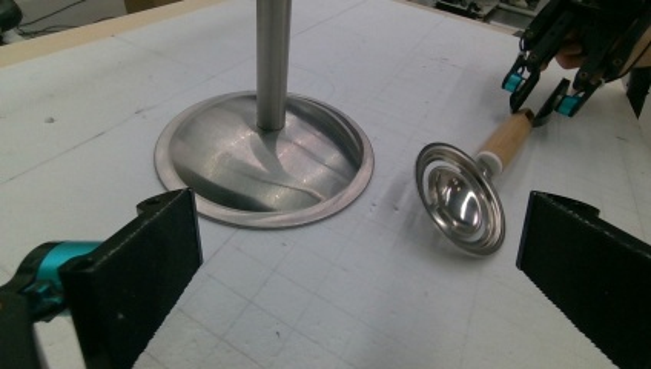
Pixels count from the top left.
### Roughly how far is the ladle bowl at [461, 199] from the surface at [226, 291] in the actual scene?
The distance is about 14.1 cm.

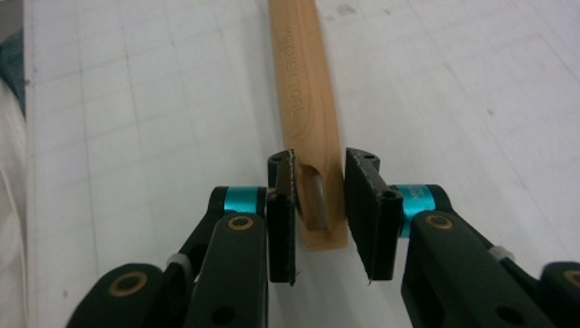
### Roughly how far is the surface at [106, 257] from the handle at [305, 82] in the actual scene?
The distance is about 10.1 cm.

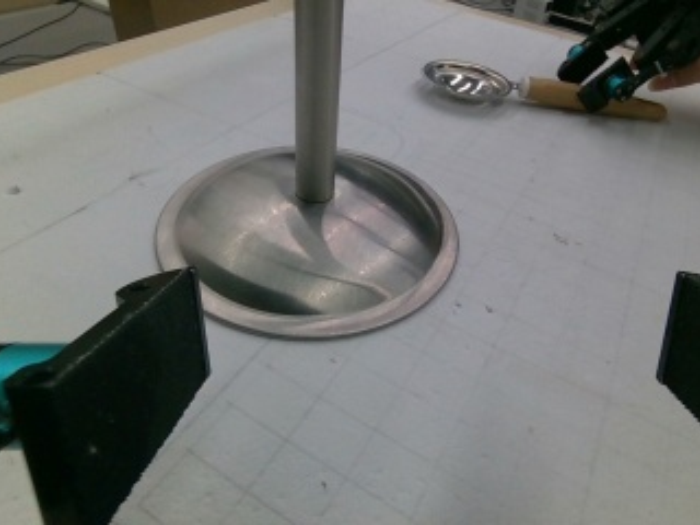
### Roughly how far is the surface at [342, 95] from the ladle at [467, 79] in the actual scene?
The distance is about 10.2 cm.

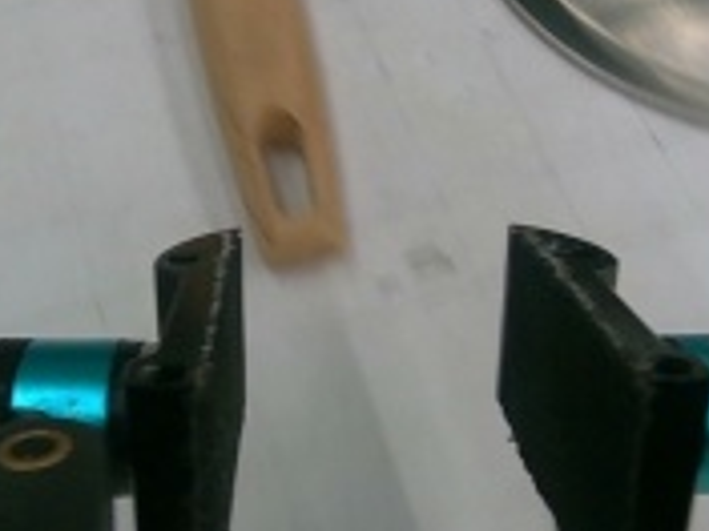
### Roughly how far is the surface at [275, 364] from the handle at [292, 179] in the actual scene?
The distance is about 3.9 cm.

